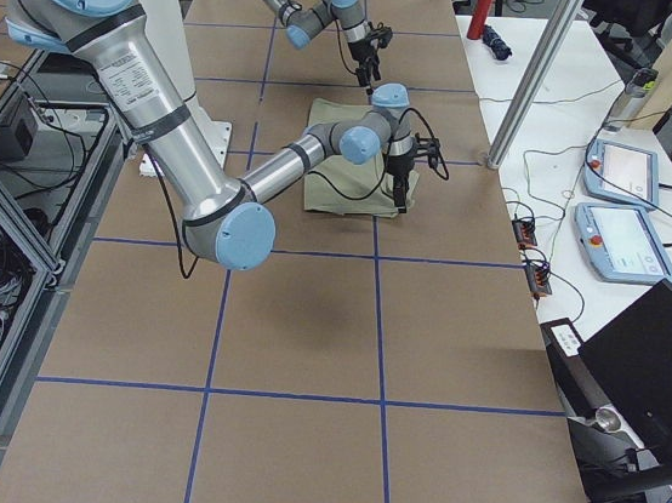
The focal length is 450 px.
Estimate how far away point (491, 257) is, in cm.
123.5
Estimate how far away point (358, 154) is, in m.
0.944
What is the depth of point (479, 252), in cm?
124.6
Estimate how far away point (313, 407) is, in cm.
99.7
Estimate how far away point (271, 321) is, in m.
1.119
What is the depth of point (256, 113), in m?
1.596
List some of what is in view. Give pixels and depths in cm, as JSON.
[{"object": "black laptop", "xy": [635, 359], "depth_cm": 87.5}]
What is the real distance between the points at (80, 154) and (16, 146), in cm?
34.7
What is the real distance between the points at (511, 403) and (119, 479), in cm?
85.5
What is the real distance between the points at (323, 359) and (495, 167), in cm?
85.2
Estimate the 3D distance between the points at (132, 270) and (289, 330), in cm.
45.6
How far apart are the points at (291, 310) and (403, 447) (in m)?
0.405
